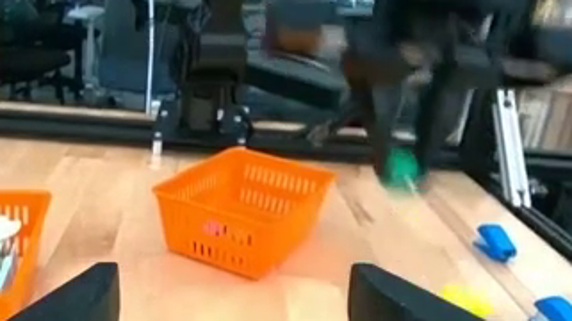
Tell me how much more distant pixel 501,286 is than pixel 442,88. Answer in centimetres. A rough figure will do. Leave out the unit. 16
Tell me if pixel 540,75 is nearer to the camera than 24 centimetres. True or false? False.
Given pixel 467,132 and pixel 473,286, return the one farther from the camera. pixel 467,132
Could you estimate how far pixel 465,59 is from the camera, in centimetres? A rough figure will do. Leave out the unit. 36
